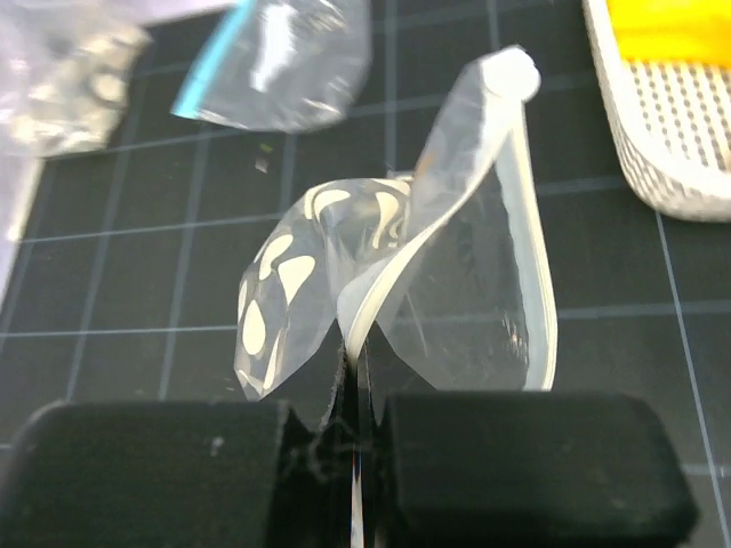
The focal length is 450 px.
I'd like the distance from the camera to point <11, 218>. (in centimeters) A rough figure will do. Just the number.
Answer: 52
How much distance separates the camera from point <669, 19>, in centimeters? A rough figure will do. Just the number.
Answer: 33
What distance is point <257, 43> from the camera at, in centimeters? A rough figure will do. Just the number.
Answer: 49
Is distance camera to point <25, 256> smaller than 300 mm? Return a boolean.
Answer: false
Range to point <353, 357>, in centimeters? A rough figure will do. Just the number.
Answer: 11
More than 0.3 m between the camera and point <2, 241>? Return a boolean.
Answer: true
